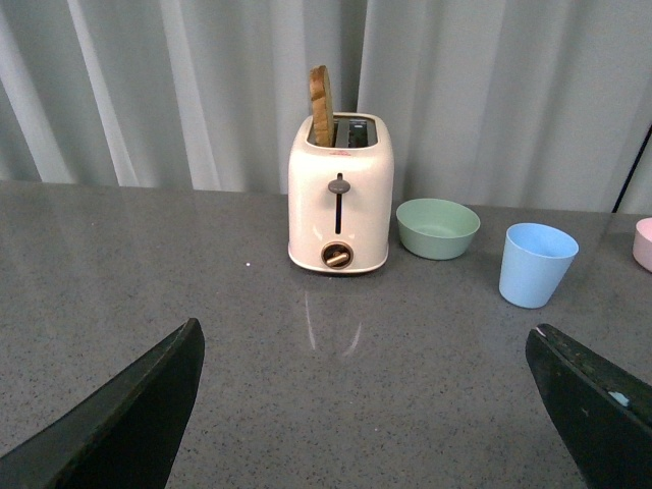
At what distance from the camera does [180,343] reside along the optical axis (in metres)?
0.09

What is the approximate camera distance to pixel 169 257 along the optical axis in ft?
1.91

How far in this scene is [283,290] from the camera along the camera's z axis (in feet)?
1.69

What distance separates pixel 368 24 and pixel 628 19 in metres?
0.37

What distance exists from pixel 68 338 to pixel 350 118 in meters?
0.48

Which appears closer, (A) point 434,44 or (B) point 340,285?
(B) point 340,285

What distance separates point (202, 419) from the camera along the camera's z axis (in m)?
0.36

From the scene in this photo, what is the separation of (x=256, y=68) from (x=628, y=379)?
2.276 ft

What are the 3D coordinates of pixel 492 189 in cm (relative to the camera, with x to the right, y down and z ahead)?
(30.2, -10.9, 73.4)

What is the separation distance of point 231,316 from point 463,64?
498 millimetres

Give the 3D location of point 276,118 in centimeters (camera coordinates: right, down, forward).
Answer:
(-8.3, -22.1, 68.3)

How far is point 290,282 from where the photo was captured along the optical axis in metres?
0.53

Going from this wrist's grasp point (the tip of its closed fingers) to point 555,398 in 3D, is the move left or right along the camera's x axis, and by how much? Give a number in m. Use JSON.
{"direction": "right", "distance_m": 0.042}

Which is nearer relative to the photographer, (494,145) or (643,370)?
(643,370)

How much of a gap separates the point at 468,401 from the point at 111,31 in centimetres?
72.2

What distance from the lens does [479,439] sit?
34.3 centimetres

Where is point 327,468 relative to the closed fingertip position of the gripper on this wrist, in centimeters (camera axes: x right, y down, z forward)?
(-0.7, 15.2, 21.9)

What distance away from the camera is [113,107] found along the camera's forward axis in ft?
2.23

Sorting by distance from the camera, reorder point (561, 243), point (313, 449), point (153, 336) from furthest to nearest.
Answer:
point (561, 243) → point (153, 336) → point (313, 449)

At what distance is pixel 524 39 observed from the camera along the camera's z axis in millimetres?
599

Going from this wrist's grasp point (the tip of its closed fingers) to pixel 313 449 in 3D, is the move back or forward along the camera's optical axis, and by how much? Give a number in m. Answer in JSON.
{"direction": "forward", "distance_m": 0.232}

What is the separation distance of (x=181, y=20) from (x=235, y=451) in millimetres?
584

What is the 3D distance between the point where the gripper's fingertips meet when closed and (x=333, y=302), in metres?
0.40

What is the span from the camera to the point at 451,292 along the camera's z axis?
51.6cm

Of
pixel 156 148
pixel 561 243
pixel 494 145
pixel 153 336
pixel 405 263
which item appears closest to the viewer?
pixel 153 336

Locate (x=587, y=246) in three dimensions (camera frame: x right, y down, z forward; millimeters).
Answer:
(405, -7, 624)

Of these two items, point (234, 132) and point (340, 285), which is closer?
point (340, 285)
